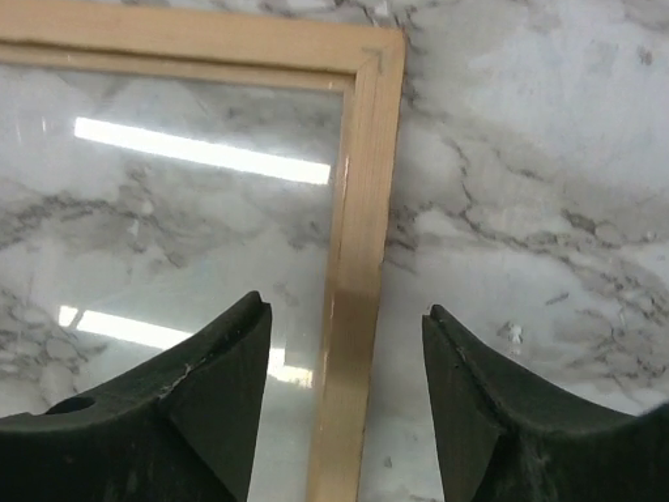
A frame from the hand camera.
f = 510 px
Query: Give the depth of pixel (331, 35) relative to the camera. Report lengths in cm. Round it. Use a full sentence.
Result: Measured from the camera, pixel (331, 35) is 17 cm away.
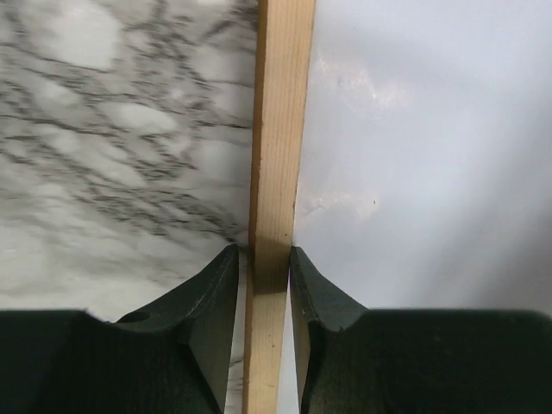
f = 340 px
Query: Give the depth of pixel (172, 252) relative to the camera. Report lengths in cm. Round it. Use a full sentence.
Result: Measured from the camera, pixel (172, 252) is 15 cm away.
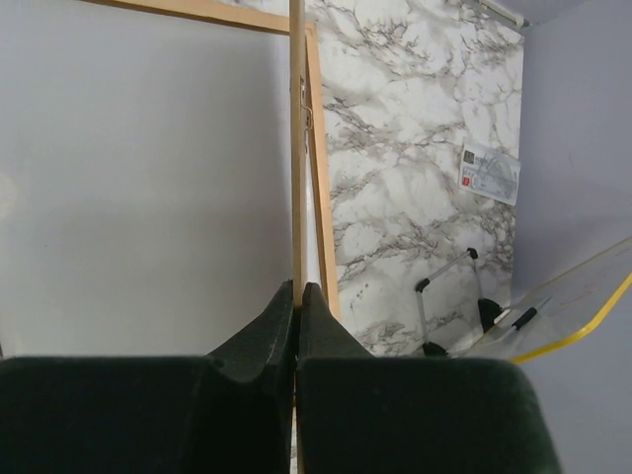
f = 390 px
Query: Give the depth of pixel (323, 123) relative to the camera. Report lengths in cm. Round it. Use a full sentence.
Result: Measured from the camera, pixel (323, 123) is 43 cm away.
